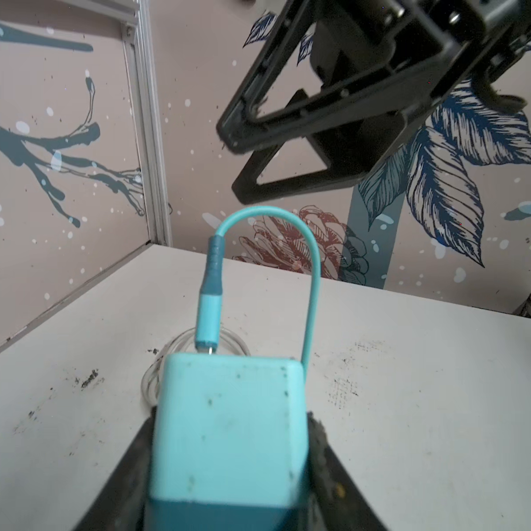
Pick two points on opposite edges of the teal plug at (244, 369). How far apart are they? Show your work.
Real size ≈ 3.9 cm
Endpoints: (164, 366), (306, 373)
Apparent size = √((306 − 164)² + (373 − 366)²) = 142 px
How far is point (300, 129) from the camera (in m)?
0.116
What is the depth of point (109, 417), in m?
0.313
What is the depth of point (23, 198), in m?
0.446
